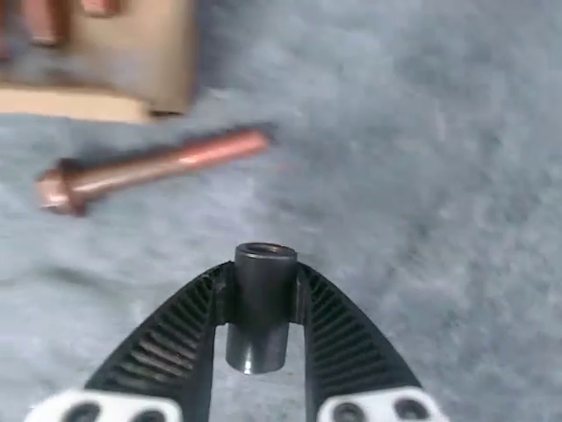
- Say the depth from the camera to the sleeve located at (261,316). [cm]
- about 11.6 cm
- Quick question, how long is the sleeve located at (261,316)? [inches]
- about 1.5 in
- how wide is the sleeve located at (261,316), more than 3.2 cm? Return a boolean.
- false
